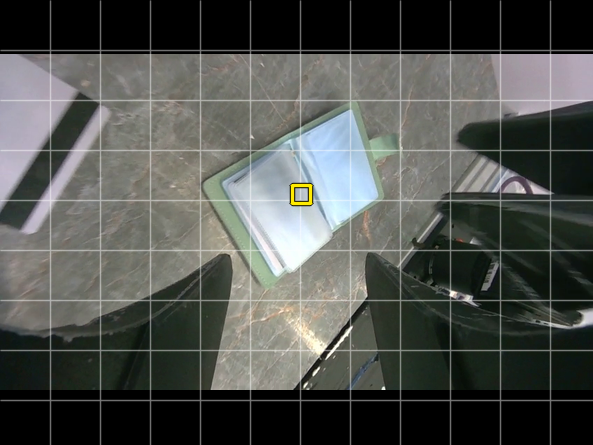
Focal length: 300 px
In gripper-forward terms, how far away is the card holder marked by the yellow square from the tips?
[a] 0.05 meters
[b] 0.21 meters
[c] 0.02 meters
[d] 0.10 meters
[d] 0.10 meters

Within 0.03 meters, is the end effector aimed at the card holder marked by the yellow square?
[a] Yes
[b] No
[b] No

